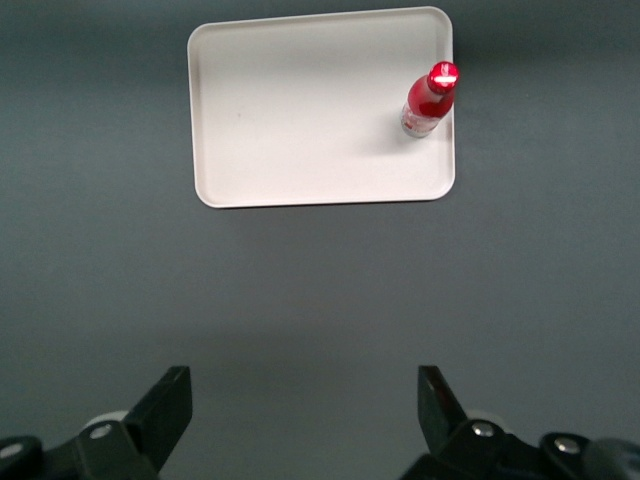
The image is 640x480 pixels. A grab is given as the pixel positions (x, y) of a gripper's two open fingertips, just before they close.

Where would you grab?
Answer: [[404, 97], [468, 83]]

